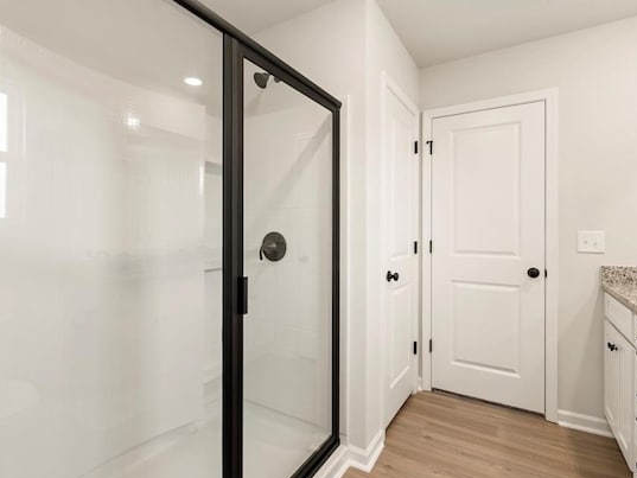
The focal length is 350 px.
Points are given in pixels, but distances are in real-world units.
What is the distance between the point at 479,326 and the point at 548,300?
452 mm

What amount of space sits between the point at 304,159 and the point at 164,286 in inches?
34.6

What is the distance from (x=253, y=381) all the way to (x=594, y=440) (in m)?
2.01

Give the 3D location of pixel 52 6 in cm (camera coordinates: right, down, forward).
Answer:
(-94, -82, 124)

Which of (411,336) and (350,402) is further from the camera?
(411,336)

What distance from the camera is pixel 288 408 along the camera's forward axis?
1610mm

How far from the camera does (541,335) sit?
218 centimetres

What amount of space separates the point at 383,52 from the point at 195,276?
1.59 m

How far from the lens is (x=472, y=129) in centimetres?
238

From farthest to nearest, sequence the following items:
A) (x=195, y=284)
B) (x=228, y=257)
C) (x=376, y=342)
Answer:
(x=376, y=342), (x=195, y=284), (x=228, y=257)

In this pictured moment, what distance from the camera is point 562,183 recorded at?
2.12 m

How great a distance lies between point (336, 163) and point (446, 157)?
3.47ft

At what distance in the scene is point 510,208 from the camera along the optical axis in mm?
2259

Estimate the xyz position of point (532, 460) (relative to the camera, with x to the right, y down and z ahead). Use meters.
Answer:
(1.11, 1.15, 1.77)

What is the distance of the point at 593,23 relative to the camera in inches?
79.6

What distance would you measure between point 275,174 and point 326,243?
48 centimetres

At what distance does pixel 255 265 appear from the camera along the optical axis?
1.38m

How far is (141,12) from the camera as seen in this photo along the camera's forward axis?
1511mm

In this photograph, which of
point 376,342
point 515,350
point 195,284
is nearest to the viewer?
point 195,284

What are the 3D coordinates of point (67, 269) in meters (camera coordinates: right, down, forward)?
(-0.92, 0.11, 1.27)

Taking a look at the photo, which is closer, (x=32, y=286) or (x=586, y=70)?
(x=32, y=286)

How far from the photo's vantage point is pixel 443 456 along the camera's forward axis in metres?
1.82

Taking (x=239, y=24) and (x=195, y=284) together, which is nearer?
(x=195, y=284)
